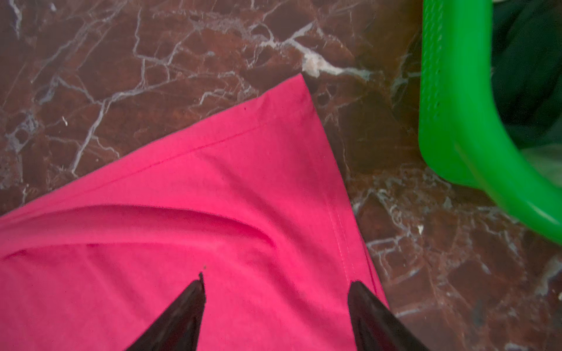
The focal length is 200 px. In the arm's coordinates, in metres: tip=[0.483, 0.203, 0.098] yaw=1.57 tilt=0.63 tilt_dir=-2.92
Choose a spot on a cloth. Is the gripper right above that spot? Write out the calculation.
Cloth: pixel (227, 201)
Where the gripper would land: (286, 251)
Gap right in the picture: about -0.056 m
Gap up in the picture: about 0.041 m
Picture right, in the arm's axes = (cos(yaw), sin(yaw)) = (cos(1.57), sin(1.57)) = (0.001, 1.000)
Picture up, in the arm's axes = (-sin(yaw), cos(yaw)) = (-1.000, 0.001)
Move = gap right * picture right + gap up * picture up = -0.056 * (0.001, 1.000) + 0.041 * (-1.000, 0.001) = (-0.041, -0.056) m
New position = tip + move = (0.483, 0.203) + (-0.041, -0.056) = (0.442, 0.147) m
Length of the move = sqrt((-0.041)^2 + (-0.056)^2) = 0.069 m
Lined up (within 0.02 m)? 0.069 >= 0.02, so no
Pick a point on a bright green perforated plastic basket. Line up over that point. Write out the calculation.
Bright green perforated plastic basket: pixel (469, 150)
Where the gripper would land: (286, 251)
Gap right in the picture: about 0.082 m
Gap up in the picture: about 0.058 m
Picture right, in the arm's axes = (cos(yaw), sin(yaw)) = (cos(1.57), sin(1.57)) = (0.001, 1.000)
Picture up, in the arm's axes = (-sin(yaw), cos(yaw)) = (-1.000, 0.001)
Move = gap right * picture right + gap up * picture up = 0.082 * (0.001, 1.000) + 0.058 * (-1.000, 0.001) = (-0.058, 0.082) m
New position = tip + move = (0.483, 0.203) + (-0.058, 0.082) = (0.425, 0.285) m
Length of the move = sqrt((-0.058)^2 + 0.082^2) = 0.100 m
Lined up before the move (within 0.02 m)? 0.100 >= 0.02, so no
